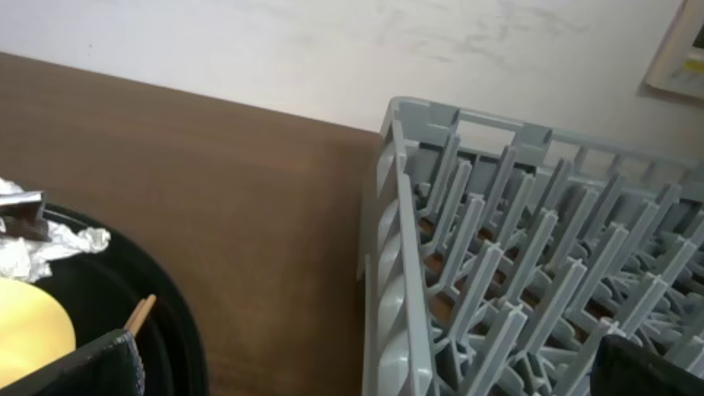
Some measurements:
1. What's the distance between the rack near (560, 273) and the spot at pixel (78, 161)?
41.2 cm.
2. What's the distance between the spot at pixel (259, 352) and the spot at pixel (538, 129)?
33.3 cm.
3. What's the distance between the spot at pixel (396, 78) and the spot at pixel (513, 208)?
23.1 cm.
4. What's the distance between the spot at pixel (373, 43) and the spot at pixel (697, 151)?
45.1 cm.
